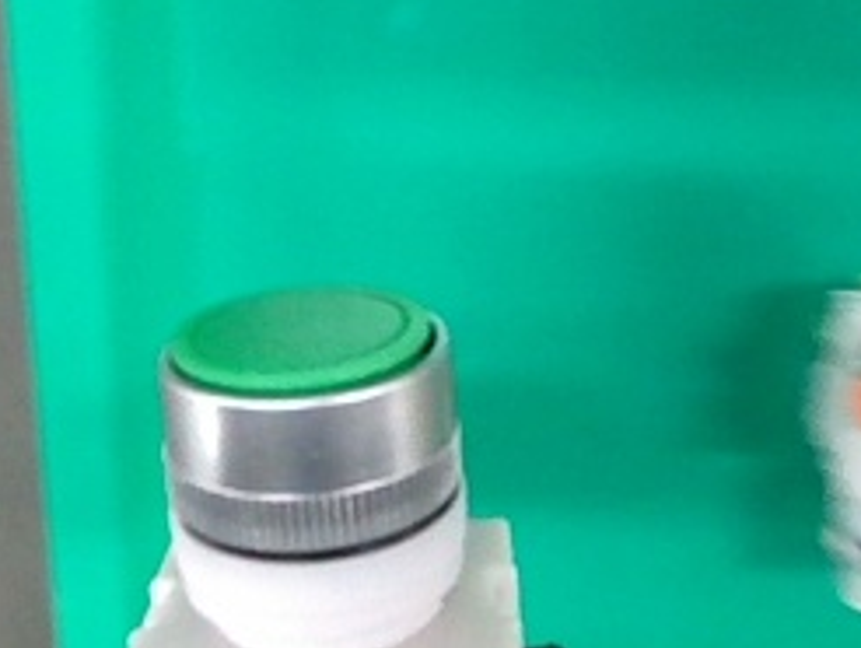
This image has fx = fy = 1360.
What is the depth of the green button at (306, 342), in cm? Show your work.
Actual span ≈ 2.5 cm
Endpoints: (169, 351), (431, 335)
Span in the image = √((431 − 169)² + (351 − 335)²) = 262 px
Distance = focal length × actual span / span in the image = 1360 × 2.5 / 262 = 13.0 cm
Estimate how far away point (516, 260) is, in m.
0.266
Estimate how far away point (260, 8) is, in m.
0.249
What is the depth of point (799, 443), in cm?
27.8
